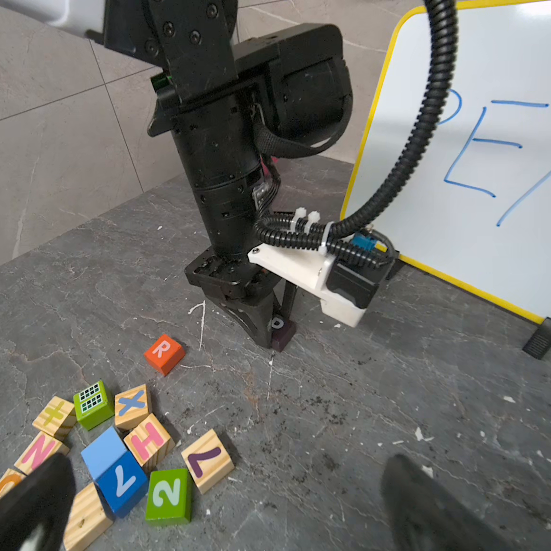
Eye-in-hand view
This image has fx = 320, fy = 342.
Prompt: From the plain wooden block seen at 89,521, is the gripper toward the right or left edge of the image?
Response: Right

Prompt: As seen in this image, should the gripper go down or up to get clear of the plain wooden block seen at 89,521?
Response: Up

